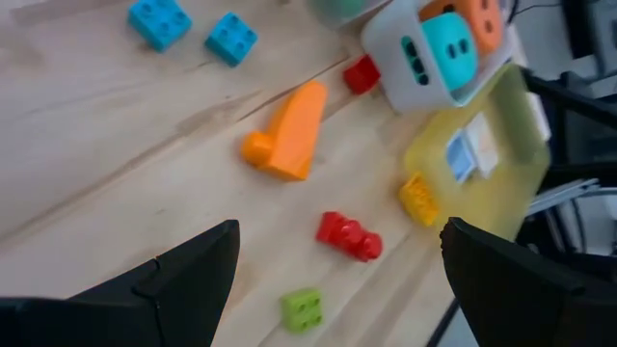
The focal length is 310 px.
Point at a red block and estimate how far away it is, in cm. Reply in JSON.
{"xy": [341, 232], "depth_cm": 30.1}
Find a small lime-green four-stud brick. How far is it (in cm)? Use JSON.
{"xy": [301, 303], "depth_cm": 28.0}
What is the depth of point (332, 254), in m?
0.330
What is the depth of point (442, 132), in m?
0.386
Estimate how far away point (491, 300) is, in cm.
7.8
